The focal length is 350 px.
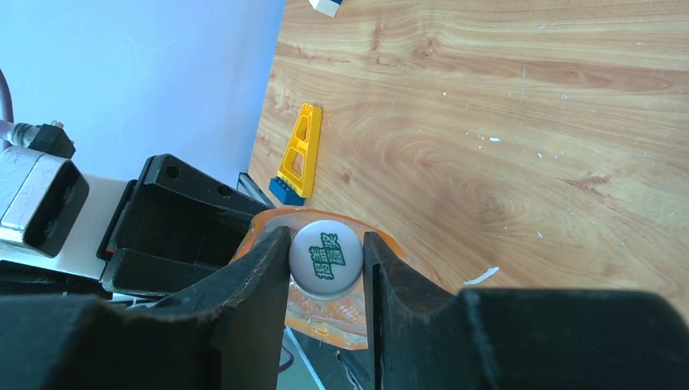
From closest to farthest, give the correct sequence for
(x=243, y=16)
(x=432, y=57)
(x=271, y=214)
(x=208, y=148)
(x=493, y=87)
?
(x=271, y=214) < (x=493, y=87) < (x=432, y=57) < (x=243, y=16) < (x=208, y=148)

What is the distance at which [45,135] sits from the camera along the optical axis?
0.532 ft

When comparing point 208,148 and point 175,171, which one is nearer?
point 175,171

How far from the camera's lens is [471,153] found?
0.932 ft

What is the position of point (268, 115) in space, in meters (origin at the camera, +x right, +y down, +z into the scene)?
(-0.137, -0.146, 0.659)

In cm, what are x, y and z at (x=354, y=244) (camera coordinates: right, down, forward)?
(0.5, 2.0, 13.2)

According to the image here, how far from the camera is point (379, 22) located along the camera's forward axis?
15.82 inches

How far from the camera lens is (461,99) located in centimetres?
29.7

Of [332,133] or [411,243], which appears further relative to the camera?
[332,133]

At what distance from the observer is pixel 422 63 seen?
0.338 metres

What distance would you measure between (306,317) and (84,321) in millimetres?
156

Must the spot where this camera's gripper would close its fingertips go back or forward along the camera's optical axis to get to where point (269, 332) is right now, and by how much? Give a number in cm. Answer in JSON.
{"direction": "back", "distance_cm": 4.5}

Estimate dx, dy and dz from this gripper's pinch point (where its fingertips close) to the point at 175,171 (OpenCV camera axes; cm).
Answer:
(-9.4, -3.1, 6.0)

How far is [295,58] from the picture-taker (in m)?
0.584

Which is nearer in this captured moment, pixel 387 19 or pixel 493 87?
pixel 493 87

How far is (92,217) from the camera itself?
19.0 centimetres

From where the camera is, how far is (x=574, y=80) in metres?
0.225

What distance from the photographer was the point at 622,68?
0.203 m

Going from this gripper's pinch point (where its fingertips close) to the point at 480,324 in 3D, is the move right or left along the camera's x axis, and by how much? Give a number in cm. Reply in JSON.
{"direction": "right", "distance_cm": 1.9}

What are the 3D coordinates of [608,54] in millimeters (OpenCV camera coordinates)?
(163, -84, 210)

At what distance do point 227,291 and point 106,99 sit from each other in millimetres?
658

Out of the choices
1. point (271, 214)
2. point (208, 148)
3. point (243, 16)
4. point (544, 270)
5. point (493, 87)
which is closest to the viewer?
point (271, 214)

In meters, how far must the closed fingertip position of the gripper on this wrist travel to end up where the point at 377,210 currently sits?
0.232

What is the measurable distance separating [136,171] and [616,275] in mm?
715

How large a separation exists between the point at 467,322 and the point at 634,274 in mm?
218

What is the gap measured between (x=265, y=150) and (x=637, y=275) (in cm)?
57.4

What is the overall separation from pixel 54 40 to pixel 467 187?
0.640 metres
